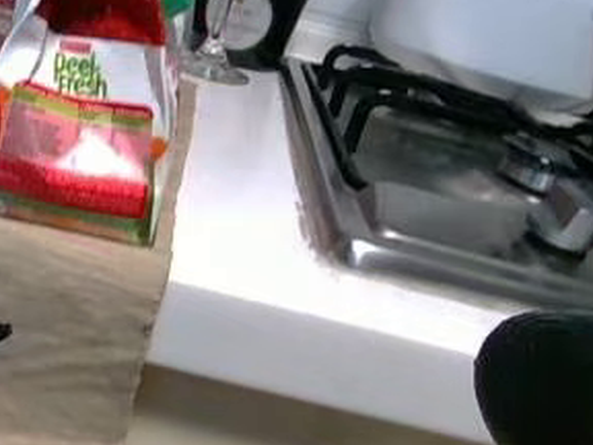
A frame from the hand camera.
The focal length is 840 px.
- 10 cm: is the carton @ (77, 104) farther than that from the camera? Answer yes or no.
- Yes
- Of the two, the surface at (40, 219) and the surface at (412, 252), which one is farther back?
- The surface at (412, 252)
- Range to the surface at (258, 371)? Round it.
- 29 cm
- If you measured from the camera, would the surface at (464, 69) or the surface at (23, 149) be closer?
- The surface at (23, 149)
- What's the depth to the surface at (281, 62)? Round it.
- 72 cm
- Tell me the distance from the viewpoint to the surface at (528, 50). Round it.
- 57 cm
